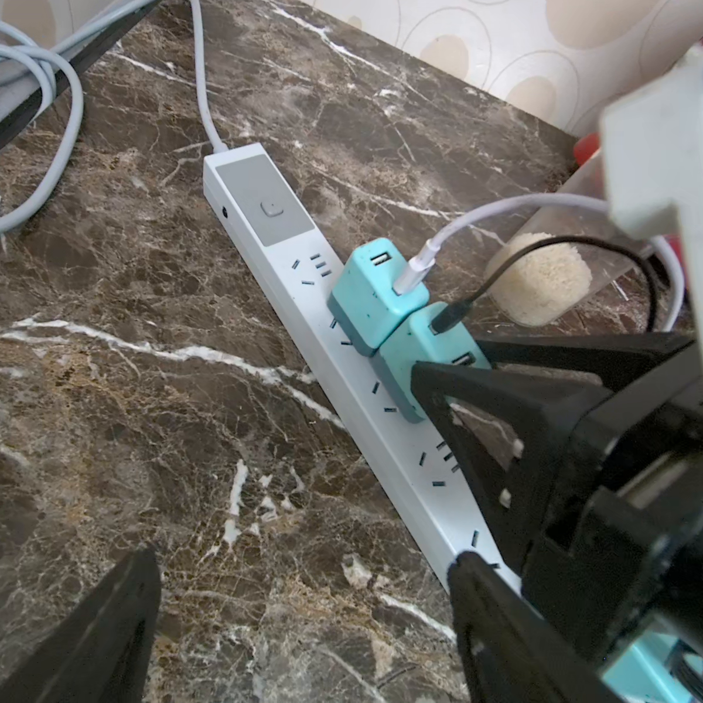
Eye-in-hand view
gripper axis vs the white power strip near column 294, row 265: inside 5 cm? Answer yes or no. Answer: yes
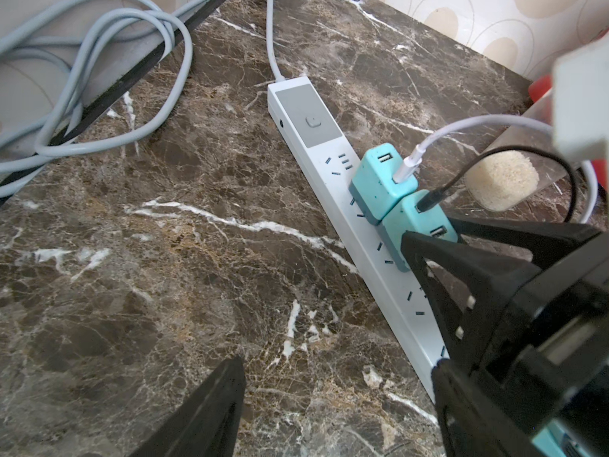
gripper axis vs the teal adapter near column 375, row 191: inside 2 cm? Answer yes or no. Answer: no
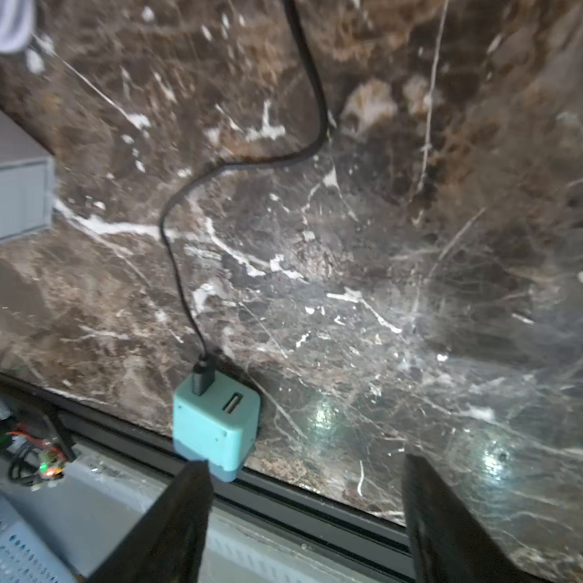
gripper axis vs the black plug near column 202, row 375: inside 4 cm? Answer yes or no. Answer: no
